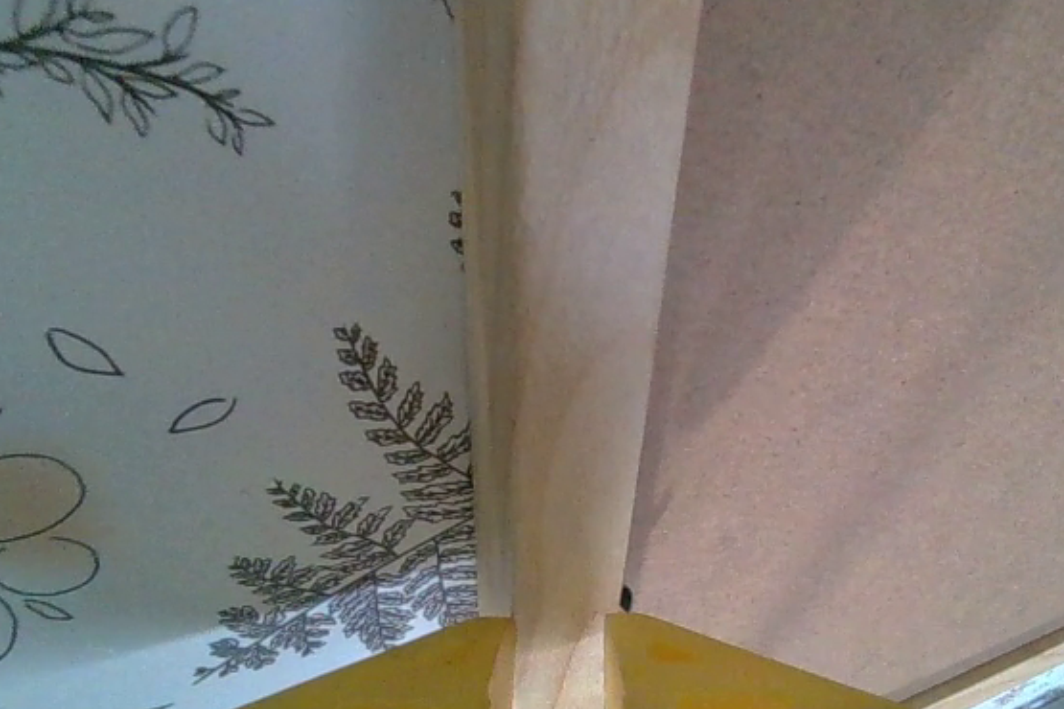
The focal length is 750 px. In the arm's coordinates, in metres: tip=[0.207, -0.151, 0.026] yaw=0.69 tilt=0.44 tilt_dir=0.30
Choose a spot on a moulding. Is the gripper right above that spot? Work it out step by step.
Moulding: pixel (578, 297)
Spot straight below the gripper: (553, 636)
Offset right in the image ~ 0.004 m
Offset up in the image ~ 0.049 m
Image right, in the arm's axes = (cos(yaw), sin(yaw)) = (cos(0.69), sin(0.69)) = (0.771, 0.637)
Image up, in the arm's axes = (-sin(yaw), cos(yaw)) = (-0.637, 0.771)
Move = offset right * image right + offset up * image up = 0.004 * (0.771, 0.637) + 0.049 * (-0.637, 0.771) = (-0.028, 0.040) m
New position = tip + move = (0.207, -0.151) + (-0.028, 0.040) = (0.179, -0.111) m
Distance to move = sqrt((-0.028)**2 + 0.040**2) = 0.049 m
Lined up (within 0.02 m)? 0.049 >= 0.02, so no
